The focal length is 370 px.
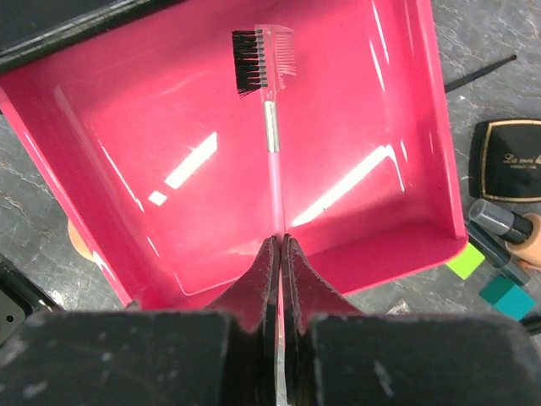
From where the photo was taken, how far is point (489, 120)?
29.2cm

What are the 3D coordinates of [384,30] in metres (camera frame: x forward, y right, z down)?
(0.165, 0.052, -0.079)

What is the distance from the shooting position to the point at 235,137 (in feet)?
0.606

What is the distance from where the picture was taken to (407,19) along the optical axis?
0.151 m

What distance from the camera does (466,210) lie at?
0.302 m

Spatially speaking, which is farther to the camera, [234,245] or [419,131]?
[234,245]

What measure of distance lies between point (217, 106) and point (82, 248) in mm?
206

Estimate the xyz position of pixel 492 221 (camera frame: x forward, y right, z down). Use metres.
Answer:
(0.278, 0.174, 0.014)

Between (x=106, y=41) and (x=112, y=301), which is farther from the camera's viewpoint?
(x=112, y=301)

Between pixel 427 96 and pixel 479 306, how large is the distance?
0.783 ft

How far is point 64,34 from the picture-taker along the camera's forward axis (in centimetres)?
11.9

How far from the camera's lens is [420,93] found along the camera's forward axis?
6.36 inches

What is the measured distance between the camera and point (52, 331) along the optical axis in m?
0.034

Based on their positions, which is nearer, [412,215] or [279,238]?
[279,238]

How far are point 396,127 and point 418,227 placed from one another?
5.7 centimetres

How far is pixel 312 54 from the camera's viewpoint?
0.563ft

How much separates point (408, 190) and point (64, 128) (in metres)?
0.174

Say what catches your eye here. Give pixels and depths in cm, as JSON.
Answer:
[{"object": "pink tray", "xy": [123, 144], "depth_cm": 18.2}, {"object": "brow comb-brush", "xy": [270, 101], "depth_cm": 13.4}, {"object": "black square compact", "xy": [518, 160], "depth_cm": 27.7}]
